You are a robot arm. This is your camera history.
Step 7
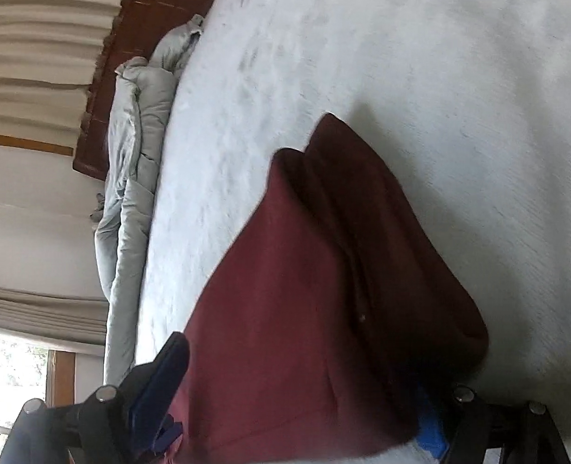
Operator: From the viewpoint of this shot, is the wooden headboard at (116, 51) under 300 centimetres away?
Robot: Yes.
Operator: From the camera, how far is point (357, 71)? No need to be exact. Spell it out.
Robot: Fourteen centimetres.
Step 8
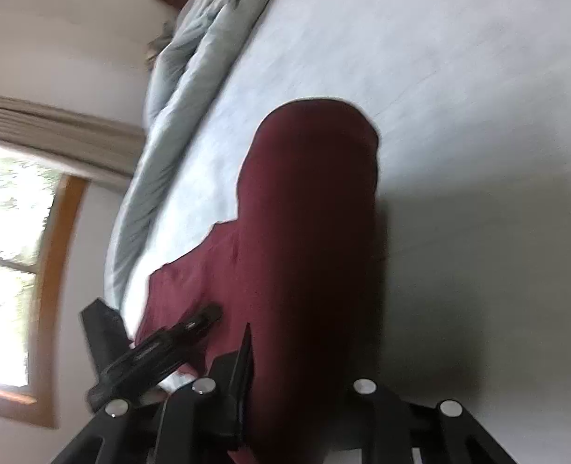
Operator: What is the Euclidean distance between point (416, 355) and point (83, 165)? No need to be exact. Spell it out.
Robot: One hundred seventy centimetres.
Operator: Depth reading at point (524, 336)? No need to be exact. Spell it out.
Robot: Eleven centimetres.
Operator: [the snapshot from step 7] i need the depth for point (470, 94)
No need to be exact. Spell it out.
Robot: Nine centimetres.
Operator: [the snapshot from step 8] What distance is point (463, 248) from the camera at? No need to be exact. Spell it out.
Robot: Sixteen centimetres.
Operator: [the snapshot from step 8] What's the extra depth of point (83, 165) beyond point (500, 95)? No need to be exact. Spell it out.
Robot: One hundred twelve centimetres.
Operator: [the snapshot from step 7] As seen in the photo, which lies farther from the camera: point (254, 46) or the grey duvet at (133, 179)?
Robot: The grey duvet at (133, 179).
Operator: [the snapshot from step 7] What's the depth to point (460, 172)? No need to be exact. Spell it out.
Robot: Nine centimetres.
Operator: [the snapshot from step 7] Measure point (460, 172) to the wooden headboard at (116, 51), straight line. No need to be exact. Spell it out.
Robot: Two hundred eleven centimetres.
